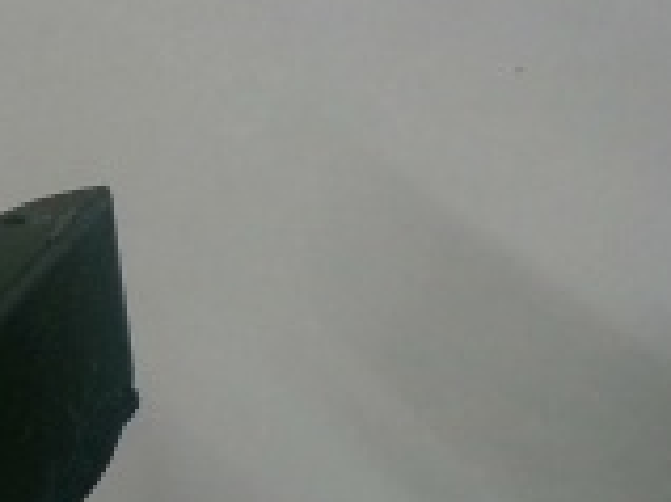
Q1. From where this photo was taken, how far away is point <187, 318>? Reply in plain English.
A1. As far as I can tell, point <187, 318> is 6.2 inches from the camera.

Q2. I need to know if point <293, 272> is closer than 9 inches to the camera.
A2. yes

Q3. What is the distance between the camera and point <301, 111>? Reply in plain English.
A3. The distance between the camera and point <301, 111> comes out to 6.7 inches.

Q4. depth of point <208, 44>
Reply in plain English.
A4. Point <208, 44> is at a depth of 7.3 inches.

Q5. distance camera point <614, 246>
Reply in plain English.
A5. In this image, the depth of point <614, 246> is roughly 5.4 inches.

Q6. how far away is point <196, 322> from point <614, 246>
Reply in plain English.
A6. The estimated distance from point <196, 322> to point <614, 246> is 2.8 inches.

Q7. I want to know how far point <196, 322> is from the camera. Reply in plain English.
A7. In this image, the depth of point <196, 322> is roughly 6.2 inches.

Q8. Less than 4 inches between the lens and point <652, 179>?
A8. no

